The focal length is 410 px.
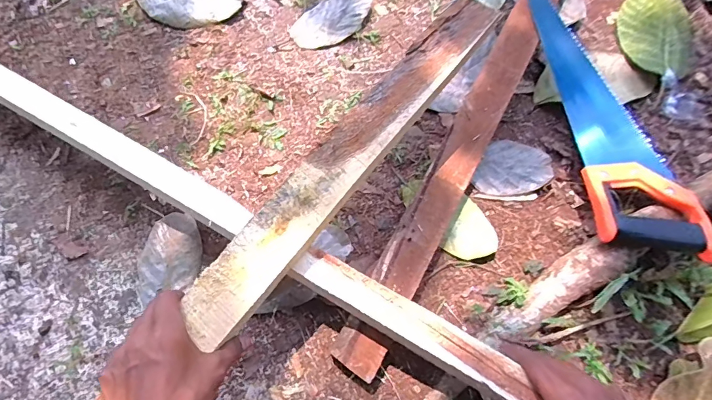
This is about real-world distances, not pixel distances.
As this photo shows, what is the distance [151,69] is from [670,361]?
33.56 inches

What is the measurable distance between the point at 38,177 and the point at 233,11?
396mm

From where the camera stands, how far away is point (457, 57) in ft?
1.530

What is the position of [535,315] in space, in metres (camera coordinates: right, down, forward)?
(0.214, 0.139, 0.512)

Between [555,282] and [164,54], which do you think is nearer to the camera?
[555,282]

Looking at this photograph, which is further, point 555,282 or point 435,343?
point 555,282

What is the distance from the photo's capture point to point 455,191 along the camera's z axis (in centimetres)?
55.1

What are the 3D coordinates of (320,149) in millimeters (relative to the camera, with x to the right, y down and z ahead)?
(-39, -54, 433)

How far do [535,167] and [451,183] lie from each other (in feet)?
0.444

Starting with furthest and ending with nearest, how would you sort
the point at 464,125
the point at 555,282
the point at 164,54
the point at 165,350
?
the point at 164,54 > the point at 464,125 > the point at 555,282 > the point at 165,350

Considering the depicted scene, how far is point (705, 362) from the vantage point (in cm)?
55.2

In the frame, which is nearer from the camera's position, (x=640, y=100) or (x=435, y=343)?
(x=435, y=343)

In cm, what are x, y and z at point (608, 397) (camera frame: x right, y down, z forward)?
(22.8, 18.0, 39.3)

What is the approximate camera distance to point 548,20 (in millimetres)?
655

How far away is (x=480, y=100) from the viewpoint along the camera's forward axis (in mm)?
600

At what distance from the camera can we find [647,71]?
0.688 meters

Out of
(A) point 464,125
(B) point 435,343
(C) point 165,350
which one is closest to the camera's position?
(C) point 165,350

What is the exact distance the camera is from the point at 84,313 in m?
0.491

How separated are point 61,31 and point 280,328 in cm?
61.9

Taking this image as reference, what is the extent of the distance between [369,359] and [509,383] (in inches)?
5.69

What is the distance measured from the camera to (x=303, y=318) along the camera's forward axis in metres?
0.509

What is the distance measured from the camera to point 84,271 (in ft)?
1.675

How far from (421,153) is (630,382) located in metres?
0.394
